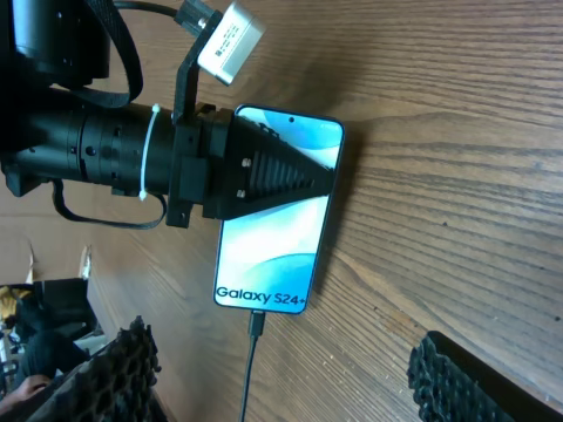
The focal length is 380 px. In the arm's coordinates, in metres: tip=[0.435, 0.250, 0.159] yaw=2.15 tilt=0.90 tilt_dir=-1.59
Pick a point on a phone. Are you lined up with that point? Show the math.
Phone: at (270, 239)
Spot straight below the gripper: (513, 279)
Offset right in the picture: about -0.147 m
Offset up in the picture: about 0.018 m
Picture right, in the arm's axes = (cos(yaw), sin(yaw)) = (cos(2.15), sin(2.15)) = (-0.547, 0.837)
Picture up, in the arm's axes = (-sin(yaw), cos(yaw)) = (-0.837, -0.547)
Move = offset right * picture right + offset up * picture up = -0.147 * (-0.547, 0.837) + 0.018 * (-0.837, -0.547) = (0.065, -0.133) m
Goal = tip + move = (0.435, 0.250) + (0.065, -0.133) = (0.500, 0.117) m
Distance to move = sqrt(0.065^2 + (-0.133)^2) = 0.148 m
Lined up (within 0.02 m)? 0.148 >= 0.02, so no
